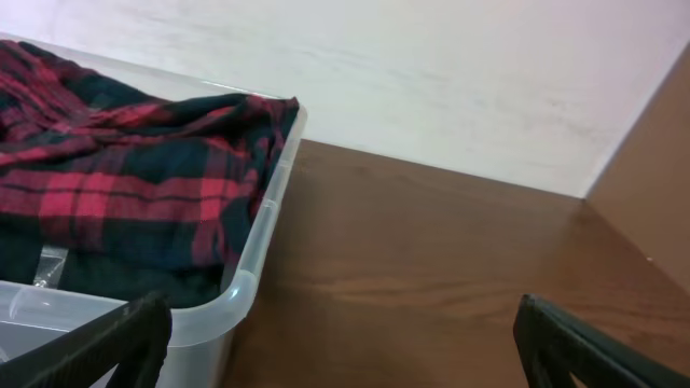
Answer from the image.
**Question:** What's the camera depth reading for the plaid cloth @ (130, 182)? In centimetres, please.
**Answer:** 20.1 cm

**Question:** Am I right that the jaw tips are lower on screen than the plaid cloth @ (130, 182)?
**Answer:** yes

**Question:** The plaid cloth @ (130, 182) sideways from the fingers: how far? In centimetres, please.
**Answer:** 12.2 cm left

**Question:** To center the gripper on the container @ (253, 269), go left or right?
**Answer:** left

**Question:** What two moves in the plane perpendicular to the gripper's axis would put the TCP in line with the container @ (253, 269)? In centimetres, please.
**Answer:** 3.9 cm left and 2.3 cm down

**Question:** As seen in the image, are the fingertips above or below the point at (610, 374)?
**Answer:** above

